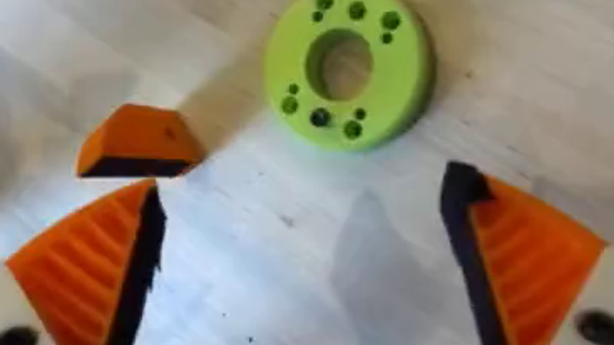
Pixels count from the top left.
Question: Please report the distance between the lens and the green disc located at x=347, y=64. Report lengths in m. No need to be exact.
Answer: 0.34 metres

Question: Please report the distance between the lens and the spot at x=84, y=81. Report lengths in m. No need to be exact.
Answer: 0.43 metres

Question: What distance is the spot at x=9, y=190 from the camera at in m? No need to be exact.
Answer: 0.45 metres

